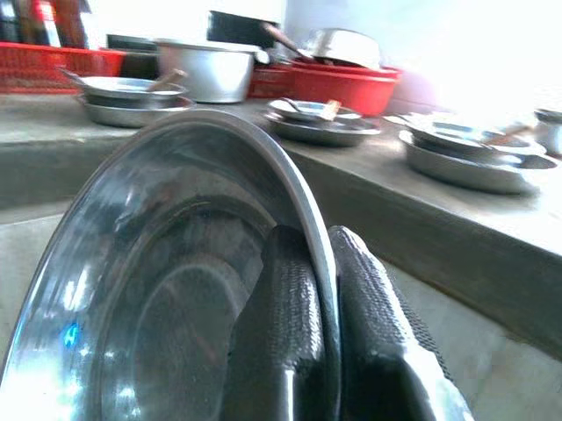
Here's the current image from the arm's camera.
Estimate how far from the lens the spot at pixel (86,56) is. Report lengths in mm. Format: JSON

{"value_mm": 714}

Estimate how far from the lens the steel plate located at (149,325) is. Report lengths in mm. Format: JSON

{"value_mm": 163}

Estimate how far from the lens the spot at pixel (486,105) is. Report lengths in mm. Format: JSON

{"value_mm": 830}

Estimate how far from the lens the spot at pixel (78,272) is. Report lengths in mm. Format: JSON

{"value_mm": 167}

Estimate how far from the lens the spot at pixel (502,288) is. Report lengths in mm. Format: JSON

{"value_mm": 316}

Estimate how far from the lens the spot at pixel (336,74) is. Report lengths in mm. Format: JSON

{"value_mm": 788}

